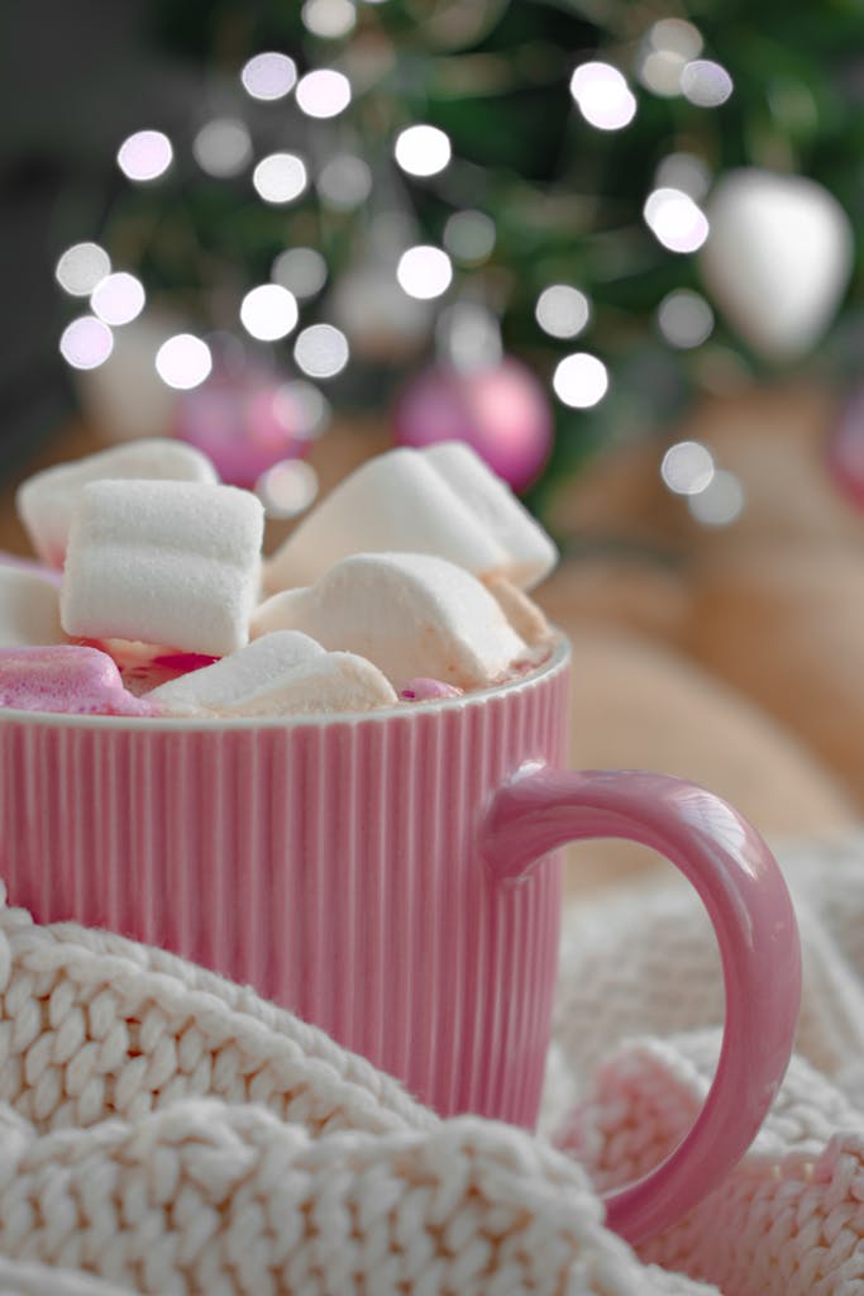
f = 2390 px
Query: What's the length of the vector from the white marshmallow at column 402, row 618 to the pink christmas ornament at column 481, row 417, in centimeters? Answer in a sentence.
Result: Going straight from the white marshmallow at column 402, row 618 to the pink christmas ornament at column 481, row 417 covers 43.9cm.
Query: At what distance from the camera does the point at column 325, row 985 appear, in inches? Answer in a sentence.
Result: The camera is separated from the point at column 325, row 985 by 12.9in.
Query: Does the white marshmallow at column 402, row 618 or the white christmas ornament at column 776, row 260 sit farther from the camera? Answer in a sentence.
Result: Of the white marshmallow at column 402, row 618 and the white christmas ornament at column 776, row 260, the more distant from the viewpoint is the white christmas ornament.
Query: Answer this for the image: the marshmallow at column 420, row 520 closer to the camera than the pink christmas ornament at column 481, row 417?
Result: yes
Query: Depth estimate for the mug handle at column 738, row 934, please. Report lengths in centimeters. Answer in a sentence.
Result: The estimated depth of the mug handle at column 738, row 934 from the camera is 32.0cm.
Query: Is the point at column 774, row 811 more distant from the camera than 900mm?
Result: no
